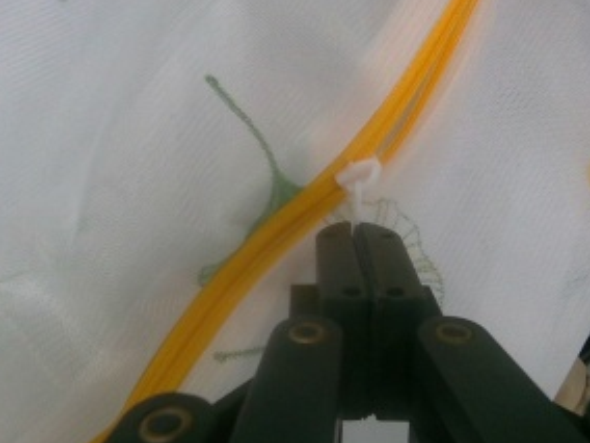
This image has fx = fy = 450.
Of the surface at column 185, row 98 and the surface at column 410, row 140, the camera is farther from the surface at column 410, row 140.
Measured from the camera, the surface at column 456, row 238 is 16.5 cm away.
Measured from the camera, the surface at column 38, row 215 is 9.7 cm away.
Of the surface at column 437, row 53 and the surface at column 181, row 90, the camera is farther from the surface at column 437, row 53.
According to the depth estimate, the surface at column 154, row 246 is 11.0 cm from the camera.
